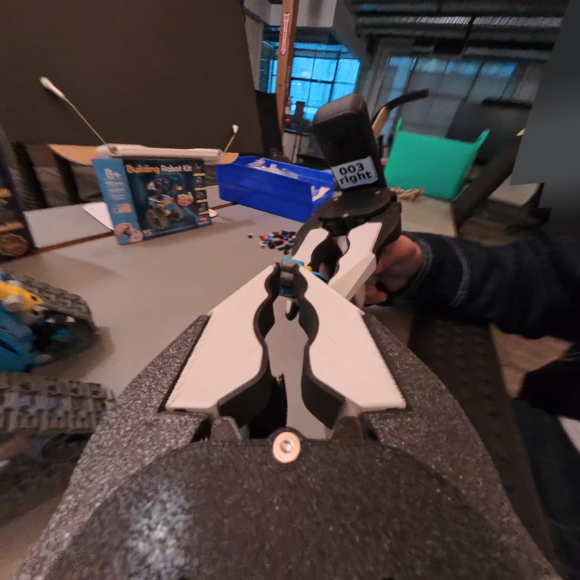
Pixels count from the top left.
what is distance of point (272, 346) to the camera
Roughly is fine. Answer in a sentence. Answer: The camera sees point (272, 346) at a depth of 11 in.
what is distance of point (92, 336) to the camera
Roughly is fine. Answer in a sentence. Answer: The camera sees point (92, 336) at a depth of 9 in.
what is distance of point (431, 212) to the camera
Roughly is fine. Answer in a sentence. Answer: The camera sees point (431, 212) at a depth of 39 in.
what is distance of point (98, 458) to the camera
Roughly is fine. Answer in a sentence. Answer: The camera sees point (98, 458) at a depth of 2 in.
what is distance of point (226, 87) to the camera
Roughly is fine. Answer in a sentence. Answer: The camera sees point (226, 87) at a depth of 20 in.
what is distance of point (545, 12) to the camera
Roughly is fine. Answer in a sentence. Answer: The camera sees point (545, 12) at a depth of 134 in.
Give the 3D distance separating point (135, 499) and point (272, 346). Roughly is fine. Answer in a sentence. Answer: Point (135, 499) and point (272, 346) are 9 in apart.
